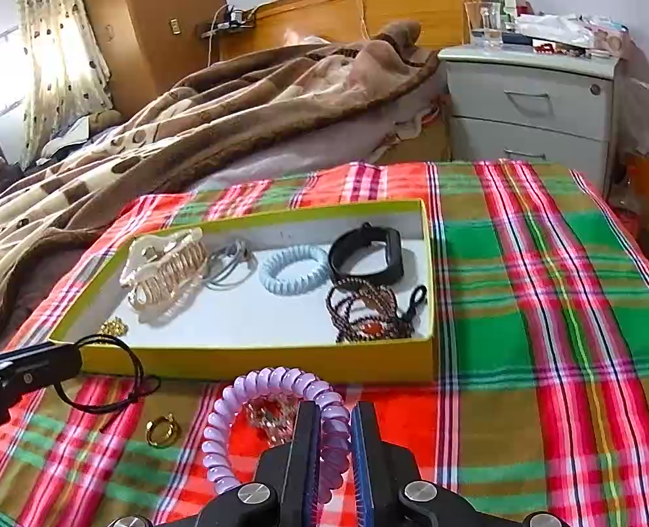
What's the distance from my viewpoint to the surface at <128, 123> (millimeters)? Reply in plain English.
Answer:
In this image, the depth of the surface at <128, 123> is roughly 1295 mm.
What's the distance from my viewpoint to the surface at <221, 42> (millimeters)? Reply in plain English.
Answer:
In this image, the depth of the surface at <221, 42> is roughly 1933 mm.
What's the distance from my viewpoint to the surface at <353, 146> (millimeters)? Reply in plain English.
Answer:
In this image, the depth of the surface at <353, 146> is roughly 760 mm.
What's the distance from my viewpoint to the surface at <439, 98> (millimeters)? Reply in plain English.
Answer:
In this image, the depth of the surface at <439, 98> is roughly 964 mm.
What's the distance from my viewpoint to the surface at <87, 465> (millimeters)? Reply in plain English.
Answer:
In this image, the depth of the surface at <87, 465> is roughly 195 mm.
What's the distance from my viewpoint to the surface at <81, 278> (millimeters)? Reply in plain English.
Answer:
In this image, the depth of the surface at <81, 278> is roughly 391 mm.
